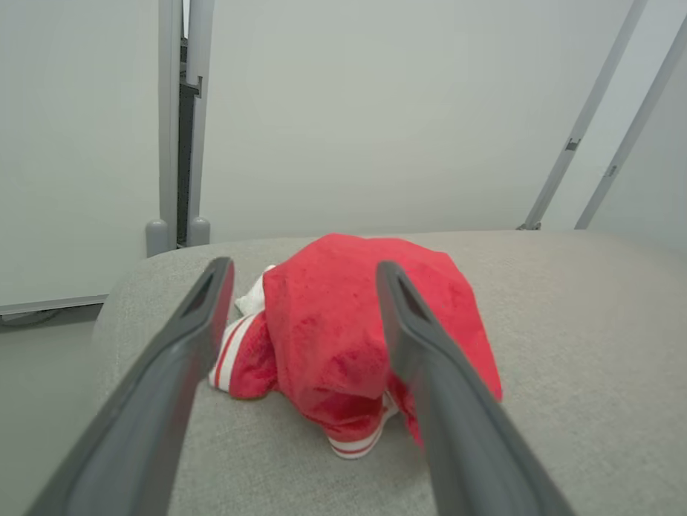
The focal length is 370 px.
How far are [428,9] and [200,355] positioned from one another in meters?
0.812

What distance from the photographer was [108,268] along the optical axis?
25.79 inches

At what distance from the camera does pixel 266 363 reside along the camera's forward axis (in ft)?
0.801

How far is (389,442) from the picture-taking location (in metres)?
0.233

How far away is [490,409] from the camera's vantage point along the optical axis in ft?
0.216

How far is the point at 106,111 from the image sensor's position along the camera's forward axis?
52.3 cm

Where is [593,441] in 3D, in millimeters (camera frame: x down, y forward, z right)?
(132, 273, 179)

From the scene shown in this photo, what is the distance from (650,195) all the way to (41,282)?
147.2cm

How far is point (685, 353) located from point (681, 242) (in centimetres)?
75.6

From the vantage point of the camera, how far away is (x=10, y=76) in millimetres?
440

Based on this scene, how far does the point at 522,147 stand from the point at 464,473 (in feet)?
3.784

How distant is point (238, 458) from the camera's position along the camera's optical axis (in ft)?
0.686

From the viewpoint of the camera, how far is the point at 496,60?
0.836 metres

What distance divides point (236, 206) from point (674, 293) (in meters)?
0.743

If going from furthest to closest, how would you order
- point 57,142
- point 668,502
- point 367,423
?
point 57,142 > point 668,502 > point 367,423

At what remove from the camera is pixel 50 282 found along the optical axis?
613 mm

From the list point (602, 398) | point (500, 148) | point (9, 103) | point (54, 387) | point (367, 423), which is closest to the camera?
point (367, 423)

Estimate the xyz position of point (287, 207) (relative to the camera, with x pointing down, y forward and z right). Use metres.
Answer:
(-0.110, 0.785, -0.124)

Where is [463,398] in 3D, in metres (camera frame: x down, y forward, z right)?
(0.025, 0.068, 0.021)

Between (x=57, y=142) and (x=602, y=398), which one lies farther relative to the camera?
(x=57, y=142)

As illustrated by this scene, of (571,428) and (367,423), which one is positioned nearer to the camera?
(367,423)

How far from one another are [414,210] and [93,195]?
0.733 m

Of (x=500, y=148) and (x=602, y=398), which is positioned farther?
(x=500, y=148)
